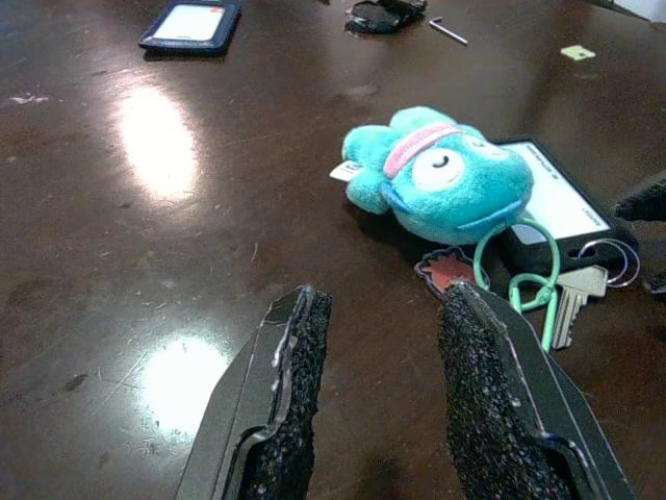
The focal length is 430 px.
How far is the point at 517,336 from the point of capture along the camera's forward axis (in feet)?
0.260

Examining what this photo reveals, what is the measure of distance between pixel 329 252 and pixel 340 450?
96 millimetres

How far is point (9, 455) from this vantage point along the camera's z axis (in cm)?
15.6

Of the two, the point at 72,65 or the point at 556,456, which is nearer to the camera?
the point at 556,456

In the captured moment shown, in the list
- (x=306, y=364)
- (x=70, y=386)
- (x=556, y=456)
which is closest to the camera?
(x=556, y=456)

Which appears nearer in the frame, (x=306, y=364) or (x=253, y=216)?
(x=306, y=364)

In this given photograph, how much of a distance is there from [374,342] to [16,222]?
0.209m

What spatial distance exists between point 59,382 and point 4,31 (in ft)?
1.258

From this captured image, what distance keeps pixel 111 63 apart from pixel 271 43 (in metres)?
0.138

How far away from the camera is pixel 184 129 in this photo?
0.293 meters

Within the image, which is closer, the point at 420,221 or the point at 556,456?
the point at 556,456

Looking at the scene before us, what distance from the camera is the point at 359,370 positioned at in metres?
0.176

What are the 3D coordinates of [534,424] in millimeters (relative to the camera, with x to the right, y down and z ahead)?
(30, 27, 64)

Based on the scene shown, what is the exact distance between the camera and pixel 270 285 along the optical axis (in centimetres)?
20.5

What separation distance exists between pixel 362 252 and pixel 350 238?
0.012 meters

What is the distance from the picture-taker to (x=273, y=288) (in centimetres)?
20.4

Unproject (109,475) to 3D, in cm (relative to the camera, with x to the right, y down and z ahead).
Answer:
(-8.2, 8.2, 15.1)

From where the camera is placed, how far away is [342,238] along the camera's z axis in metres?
0.225

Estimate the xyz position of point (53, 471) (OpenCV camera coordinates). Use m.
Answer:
(-0.103, 0.081, 0.153)

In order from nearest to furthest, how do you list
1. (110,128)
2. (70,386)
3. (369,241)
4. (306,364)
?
(306,364)
(70,386)
(369,241)
(110,128)

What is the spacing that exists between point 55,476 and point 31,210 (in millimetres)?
154

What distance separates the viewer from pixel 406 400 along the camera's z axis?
167mm

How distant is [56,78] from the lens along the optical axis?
341mm
